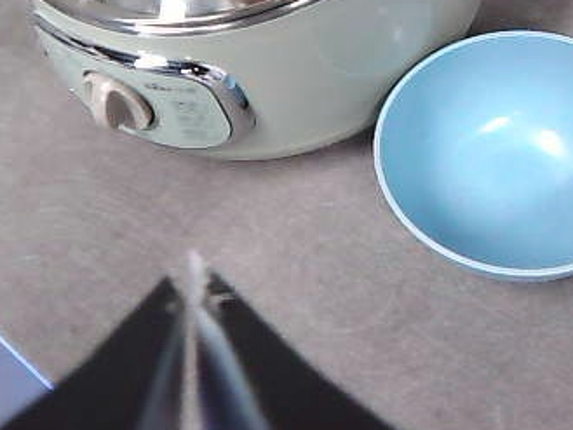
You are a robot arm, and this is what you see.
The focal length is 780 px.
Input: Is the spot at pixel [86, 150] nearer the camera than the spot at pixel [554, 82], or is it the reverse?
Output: The spot at pixel [554, 82]
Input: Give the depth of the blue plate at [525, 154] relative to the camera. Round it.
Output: 0.40 metres
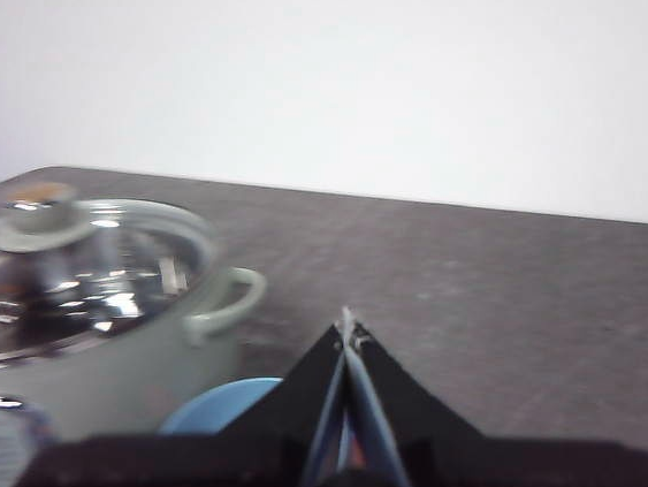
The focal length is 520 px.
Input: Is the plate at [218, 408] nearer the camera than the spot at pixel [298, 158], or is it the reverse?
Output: The plate at [218, 408]
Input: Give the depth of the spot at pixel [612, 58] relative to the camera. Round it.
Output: 0.62 metres
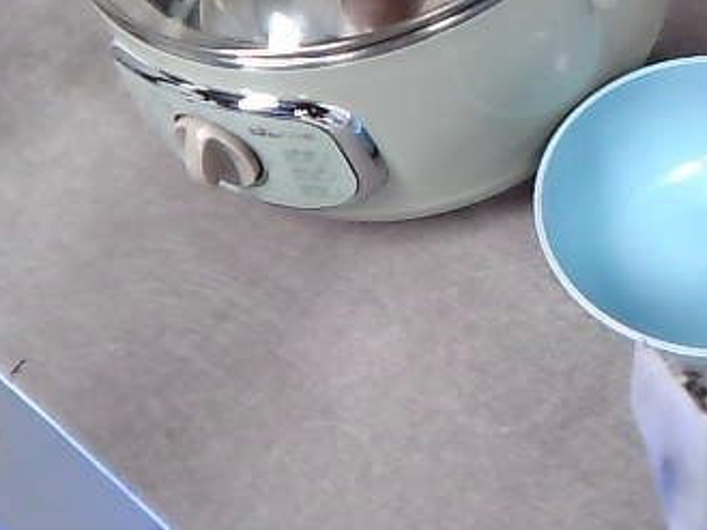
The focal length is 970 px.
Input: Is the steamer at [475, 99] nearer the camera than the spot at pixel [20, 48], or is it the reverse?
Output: The steamer at [475, 99]
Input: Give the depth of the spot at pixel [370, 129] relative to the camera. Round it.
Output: 0.34 metres
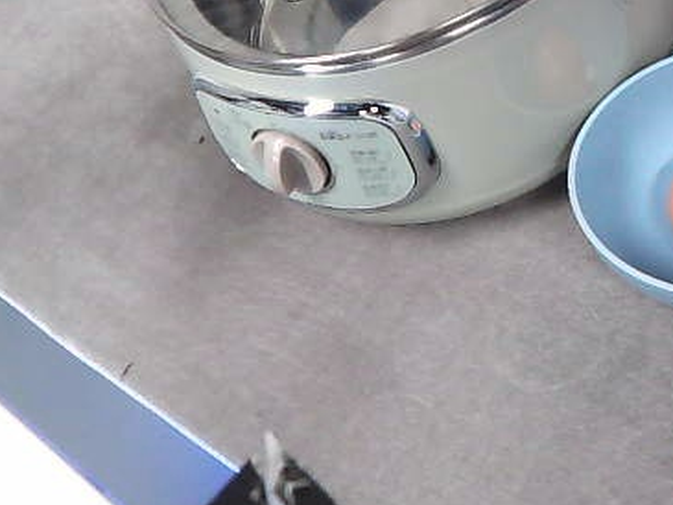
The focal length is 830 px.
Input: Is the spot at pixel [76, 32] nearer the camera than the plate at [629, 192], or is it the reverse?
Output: The plate at [629, 192]
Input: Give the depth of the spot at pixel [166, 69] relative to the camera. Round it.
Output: 0.56 metres
